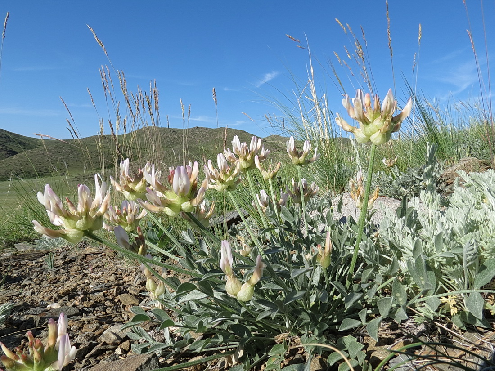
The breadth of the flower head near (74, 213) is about 0.04 m.
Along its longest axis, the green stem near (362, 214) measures 0.08 m.
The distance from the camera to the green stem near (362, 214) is 0.23 m.
